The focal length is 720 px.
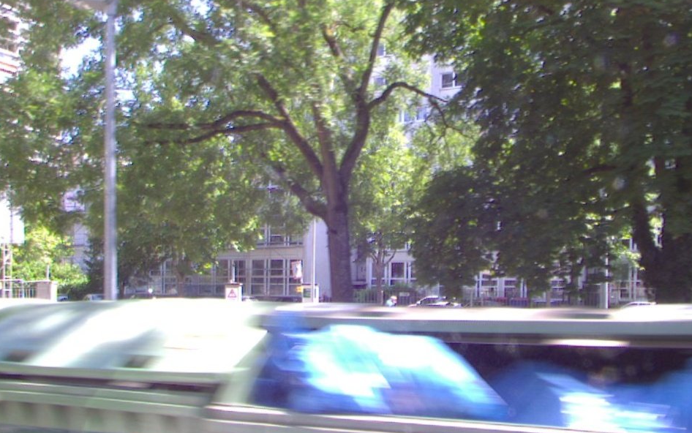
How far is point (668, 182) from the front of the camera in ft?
43.6

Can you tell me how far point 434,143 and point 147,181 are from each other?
919 cm

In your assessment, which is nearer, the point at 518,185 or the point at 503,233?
the point at 503,233

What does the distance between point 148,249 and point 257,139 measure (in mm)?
37524

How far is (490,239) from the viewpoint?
17323 millimetres

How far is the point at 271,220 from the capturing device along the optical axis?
22566mm

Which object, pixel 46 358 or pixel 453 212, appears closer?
pixel 46 358

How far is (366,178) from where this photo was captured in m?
21.0

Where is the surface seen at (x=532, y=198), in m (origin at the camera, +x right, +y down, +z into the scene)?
(4.33, -0.38, 16.76)

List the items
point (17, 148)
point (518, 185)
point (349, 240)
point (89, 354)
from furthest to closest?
point (518, 185)
point (349, 240)
point (17, 148)
point (89, 354)

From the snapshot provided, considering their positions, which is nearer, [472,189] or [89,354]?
[89,354]

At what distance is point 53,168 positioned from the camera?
536 inches

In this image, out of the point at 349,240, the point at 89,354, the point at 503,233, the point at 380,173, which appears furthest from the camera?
the point at 380,173

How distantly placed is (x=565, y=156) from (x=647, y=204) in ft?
7.05

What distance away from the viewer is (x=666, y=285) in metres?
15.8

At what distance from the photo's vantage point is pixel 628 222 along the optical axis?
45.7 ft

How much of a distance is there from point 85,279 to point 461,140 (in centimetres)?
4202

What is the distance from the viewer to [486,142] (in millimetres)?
18057

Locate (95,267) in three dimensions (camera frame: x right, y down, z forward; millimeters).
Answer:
(-18476, 3650, 52970)

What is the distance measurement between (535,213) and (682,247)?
3427 mm

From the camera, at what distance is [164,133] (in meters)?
13.7

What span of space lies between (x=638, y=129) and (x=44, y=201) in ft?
39.8

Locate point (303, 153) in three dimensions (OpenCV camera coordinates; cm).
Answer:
(-103, -143, 1770)
